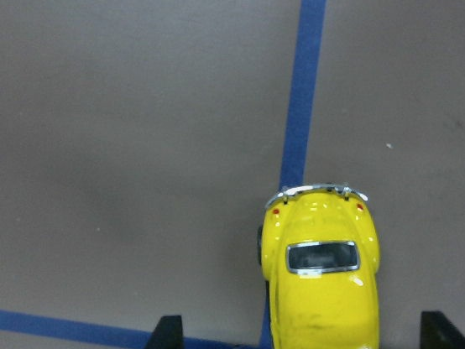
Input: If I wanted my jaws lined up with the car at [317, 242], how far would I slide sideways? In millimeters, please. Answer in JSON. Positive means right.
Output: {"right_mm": 6}
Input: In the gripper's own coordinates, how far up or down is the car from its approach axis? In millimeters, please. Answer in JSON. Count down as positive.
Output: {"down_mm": -37}
